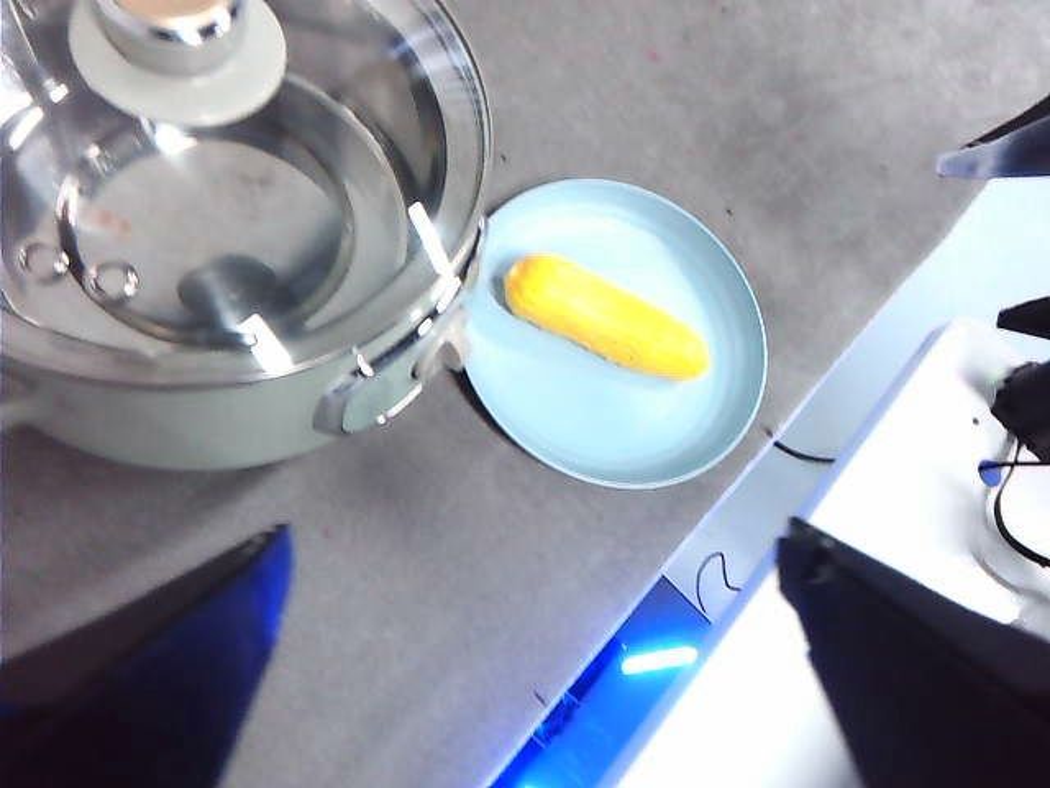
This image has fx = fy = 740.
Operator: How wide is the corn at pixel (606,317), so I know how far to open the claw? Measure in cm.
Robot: 4.2 cm
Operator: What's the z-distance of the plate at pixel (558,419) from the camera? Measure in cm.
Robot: 43.2 cm
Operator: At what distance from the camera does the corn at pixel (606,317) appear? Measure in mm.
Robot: 428 mm
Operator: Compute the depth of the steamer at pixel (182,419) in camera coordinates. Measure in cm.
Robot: 28.1 cm
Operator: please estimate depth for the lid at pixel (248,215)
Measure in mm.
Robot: 381 mm
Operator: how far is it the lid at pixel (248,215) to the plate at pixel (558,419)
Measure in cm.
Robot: 19.8 cm
